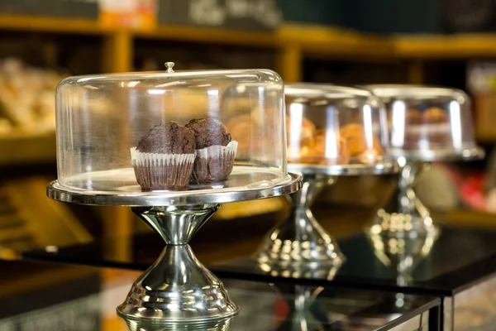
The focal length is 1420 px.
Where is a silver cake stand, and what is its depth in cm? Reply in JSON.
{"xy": [176, 228], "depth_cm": 188.3}
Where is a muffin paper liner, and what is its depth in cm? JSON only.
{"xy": [162, 170], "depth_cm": 178.8}
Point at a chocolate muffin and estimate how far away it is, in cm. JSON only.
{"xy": [164, 157], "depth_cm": 179.2}
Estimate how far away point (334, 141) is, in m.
2.287
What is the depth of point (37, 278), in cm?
212.3
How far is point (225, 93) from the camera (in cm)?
188.0
